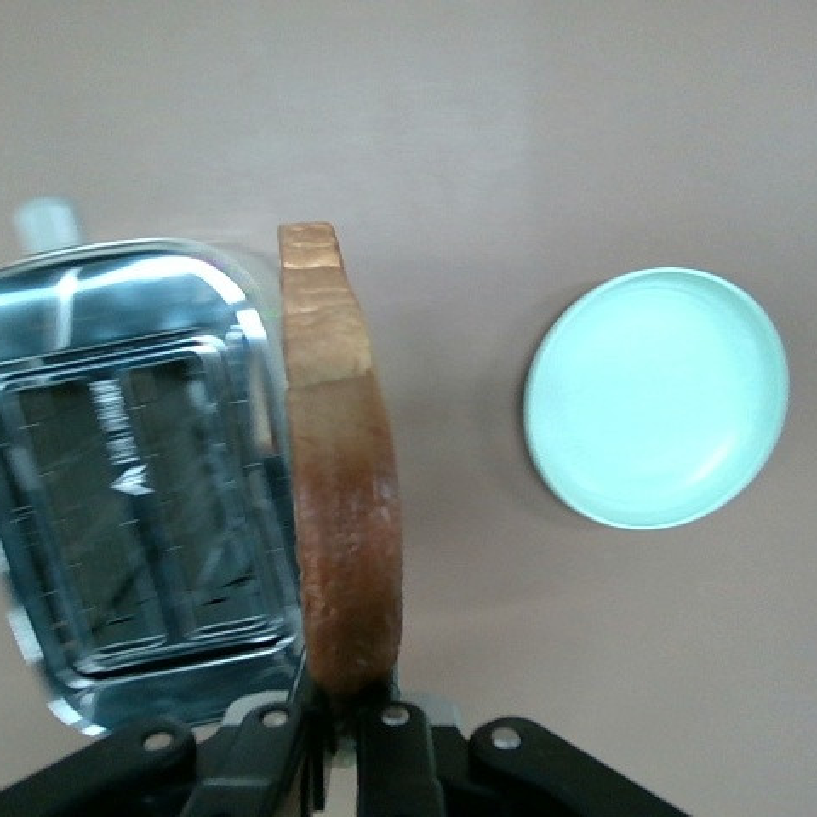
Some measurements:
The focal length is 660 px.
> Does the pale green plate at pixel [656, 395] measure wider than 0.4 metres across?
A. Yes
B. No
B
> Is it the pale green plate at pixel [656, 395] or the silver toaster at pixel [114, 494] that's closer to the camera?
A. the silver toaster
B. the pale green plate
A
